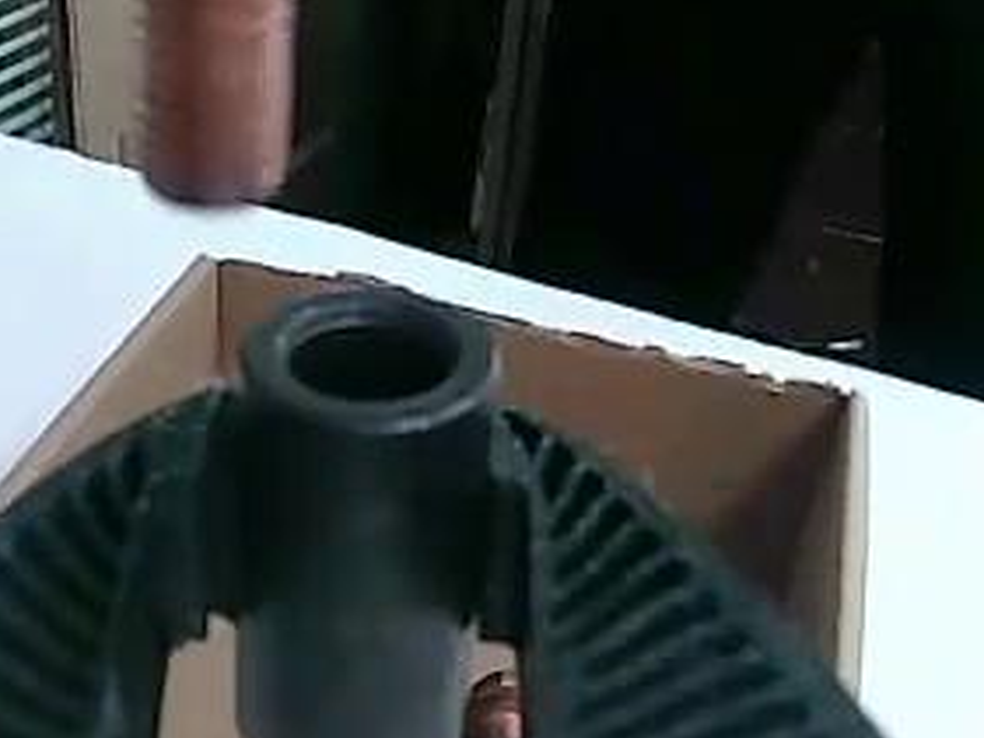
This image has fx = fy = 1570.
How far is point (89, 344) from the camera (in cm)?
43.3
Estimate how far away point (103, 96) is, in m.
1.202
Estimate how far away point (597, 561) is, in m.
0.111
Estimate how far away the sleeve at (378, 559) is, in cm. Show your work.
True size ≈ 1.9 cm
Opposite edges: (247, 558), (489, 561)
Size in the image = √((489 − 247)² + (561 − 558)²) = 242 px
Depth = focal length × true size ÷ size in the image = 1570 × 1.9 ÷ 242 = 12.3 cm
